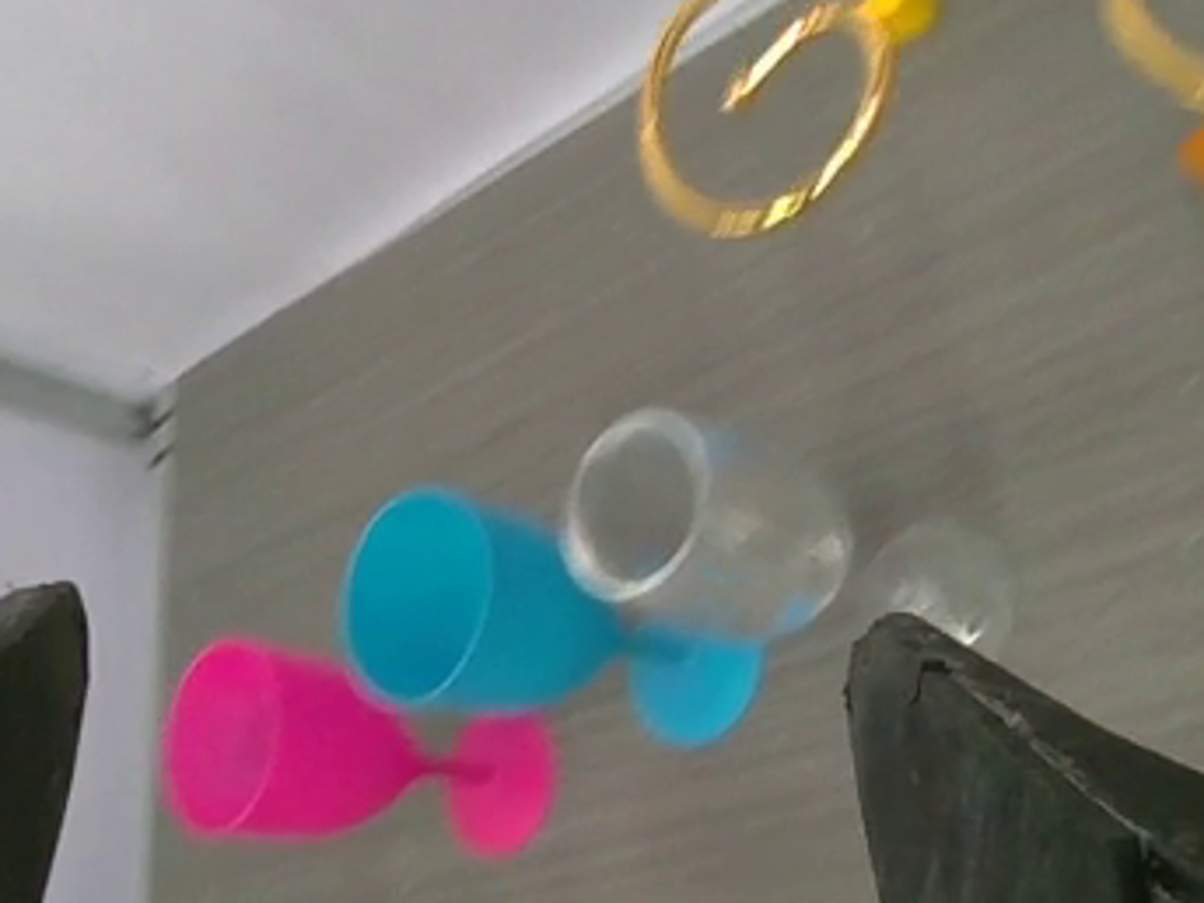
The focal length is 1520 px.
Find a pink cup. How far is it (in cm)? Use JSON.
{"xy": [288, 754], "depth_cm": 61.2}
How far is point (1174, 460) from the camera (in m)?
0.537
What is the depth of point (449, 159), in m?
0.886
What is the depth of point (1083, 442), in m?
0.564
